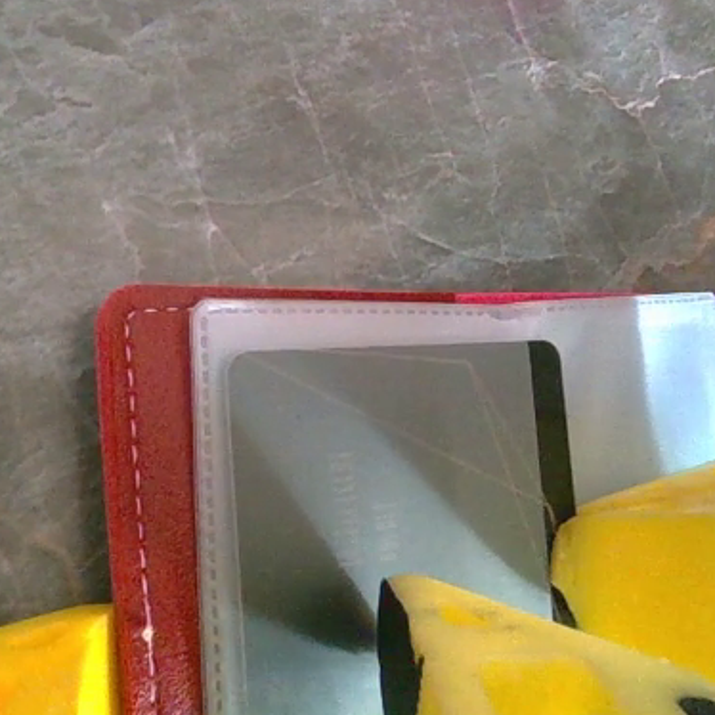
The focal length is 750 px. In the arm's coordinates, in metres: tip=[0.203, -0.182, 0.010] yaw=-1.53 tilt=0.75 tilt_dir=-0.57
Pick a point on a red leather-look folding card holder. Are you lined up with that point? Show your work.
Red leather-look folding card holder: at (151, 509)
Spot straight below the gripper: (262, 618)
Offset right in the image: about -0.015 m
Offset up in the image: about 0.015 m
Image right, in the arm's axes = (cos(yaw), sin(yaw)) = (cos(-1.53), sin(-1.53)) = (0.041, -0.999)
Image up, in the arm's axes = (-sin(yaw), cos(yaw)) = (0.999, 0.041)
Move = offset right * image right + offset up * image up = -0.015 * (0.041, -0.999) + 0.015 * (0.999, 0.041) = (0.014, 0.016) m
New position = tip + move = (0.203, -0.182) + (0.014, 0.016) = (0.217, -0.166) m
Length of the move = sqrt(0.014^2 + 0.016^2) = 0.021 m
Lined up (within 0.02 m)? 0.021 >= 0.02, so no
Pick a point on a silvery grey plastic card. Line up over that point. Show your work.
Silvery grey plastic card: at (387, 473)
Spot straight below the gripper: (262, 618)
Offset right in the image: about 0.016 m
Offset up in the image: about 0.017 m
Image right, in the arm's axes = (cos(yaw), sin(yaw)) = (cos(-1.53), sin(-1.53)) = (0.041, -0.999)
Image up, in the arm's axes = (-sin(yaw), cos(yaw)) = (0.999, 0.041)
Move = offset right * image right + offset up * image up = 0.016 * (0.041, -0.999) + 0.017 * (0.999, 0.041) = (0.018, -0.015) m
New position = tip + move = (0.203, -0.182) + (0.018, -0.015) = (0.221, -0.197) m
Length of the move = sqrt(0.018^2 + (-0.015)^2) = 0.023 m
Lined up before moving (within 0.02 m)? 0.023 >= 0.02, so no
